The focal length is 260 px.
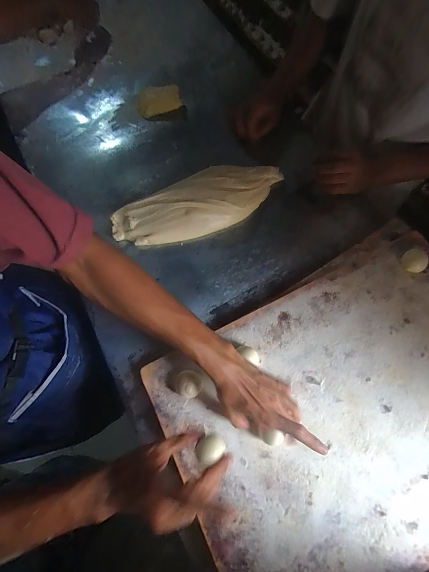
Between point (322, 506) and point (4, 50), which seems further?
point (4, 50)

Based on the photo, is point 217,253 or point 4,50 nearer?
point 217,253

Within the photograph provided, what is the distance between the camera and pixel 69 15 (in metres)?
0.79

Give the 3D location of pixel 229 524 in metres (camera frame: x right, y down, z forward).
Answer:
(0.022, 0.343, 0.377)

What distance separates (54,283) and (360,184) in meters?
0.65

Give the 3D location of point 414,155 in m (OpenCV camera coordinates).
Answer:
(0.399, -0.259, 0.524)

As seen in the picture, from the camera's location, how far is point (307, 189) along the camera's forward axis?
0.57m

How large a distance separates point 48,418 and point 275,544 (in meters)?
0.40

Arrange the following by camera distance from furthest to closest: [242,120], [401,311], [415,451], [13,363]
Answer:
1. [242,120]
2. [401,311]
3. [415,451]
4. [13,363]

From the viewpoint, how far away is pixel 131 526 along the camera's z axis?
0.94 metres

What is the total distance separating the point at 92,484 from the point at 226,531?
211 mm

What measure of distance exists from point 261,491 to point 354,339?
0.28 meters

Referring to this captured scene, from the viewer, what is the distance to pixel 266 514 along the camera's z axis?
0.38 m

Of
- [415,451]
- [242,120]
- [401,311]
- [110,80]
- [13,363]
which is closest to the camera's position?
[13,363]

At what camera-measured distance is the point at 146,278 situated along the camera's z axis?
0.34 m

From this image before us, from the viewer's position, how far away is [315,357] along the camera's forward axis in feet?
1.49

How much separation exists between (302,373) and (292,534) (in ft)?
0.73

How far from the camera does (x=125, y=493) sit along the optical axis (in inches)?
11.70

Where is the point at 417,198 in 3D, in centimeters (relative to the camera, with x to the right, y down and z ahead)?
(104.3, -45.0, 135.2)

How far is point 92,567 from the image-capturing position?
84.4 cm

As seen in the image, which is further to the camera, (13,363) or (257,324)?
(257,324)

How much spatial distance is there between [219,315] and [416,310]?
36.4cm

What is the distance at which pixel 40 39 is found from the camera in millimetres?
788
